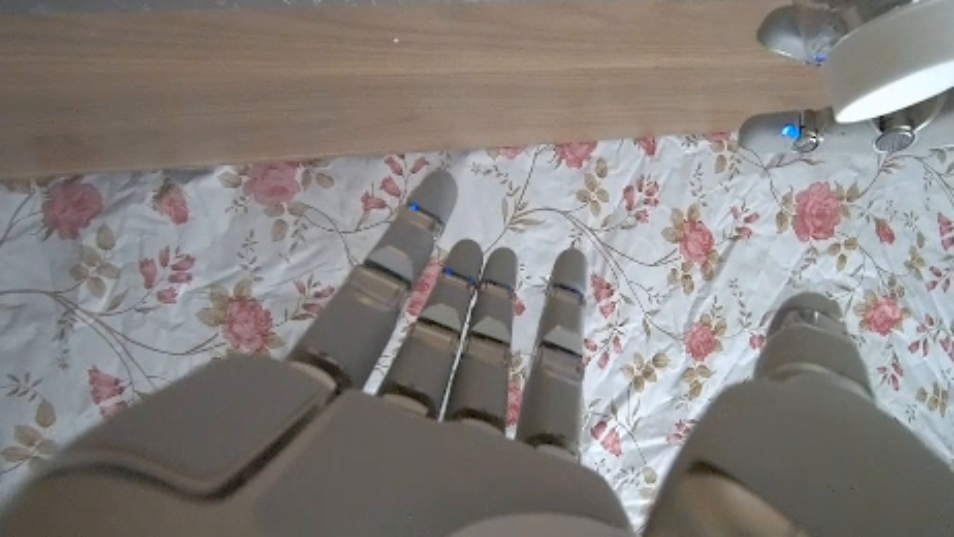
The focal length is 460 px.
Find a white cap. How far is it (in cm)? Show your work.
Location: (913, 52)
Opposite edges: (888, 13), (921, 100)
Span in pixels = √((921 - 888)² + (100 - 13)²) = 93 px
Real span ≈ 2.9 cm
Depth = focal length · real span / span in pixels = 460 · 2.9 / 93 = 14.3 cm
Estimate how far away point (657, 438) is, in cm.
61.5
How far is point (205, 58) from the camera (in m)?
0.336
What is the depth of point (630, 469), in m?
0.607
